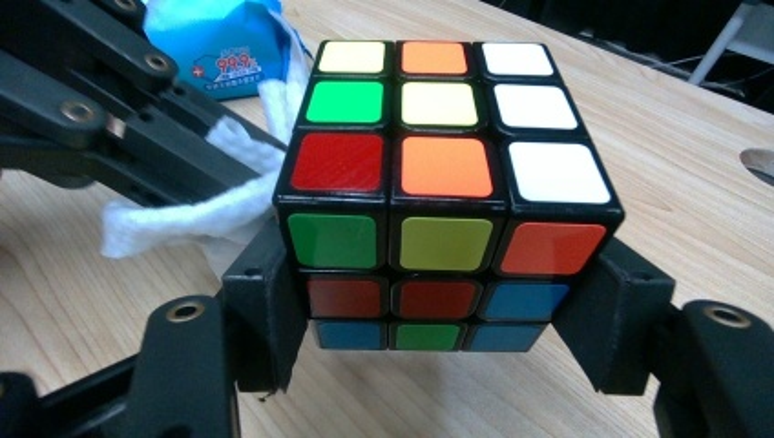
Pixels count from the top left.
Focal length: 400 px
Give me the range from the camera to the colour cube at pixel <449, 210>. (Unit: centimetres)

Roughly 6.5 cm.

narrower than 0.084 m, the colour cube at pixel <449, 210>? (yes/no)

Yes.

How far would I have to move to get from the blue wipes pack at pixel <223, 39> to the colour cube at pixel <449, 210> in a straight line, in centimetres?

Roughly 23.0 cm.

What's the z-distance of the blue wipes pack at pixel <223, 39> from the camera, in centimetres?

Roughly 23.8 cm.

